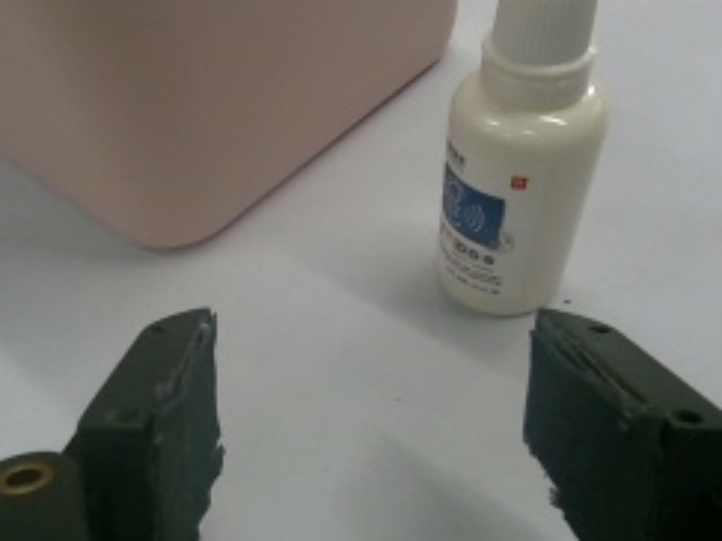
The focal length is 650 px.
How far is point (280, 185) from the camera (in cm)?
19.7
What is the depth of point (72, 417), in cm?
15.1
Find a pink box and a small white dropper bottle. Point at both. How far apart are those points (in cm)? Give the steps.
Pink box: pixel (135, 66), depth ~ 13.5 cm
Small white dropper bottle: pixel (515, 156), depth ~ 12.2 cm
Difference across the image ~ 7.9 cm
Depth difference = 13.5 - 12.2 = 1.3 cm
Straight-line distance = sqrt(difference across the image**2 + depth difference**2) = sqrt(7.9**2 + 1.3**2) = 8.0 cm
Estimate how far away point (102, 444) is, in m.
0.068
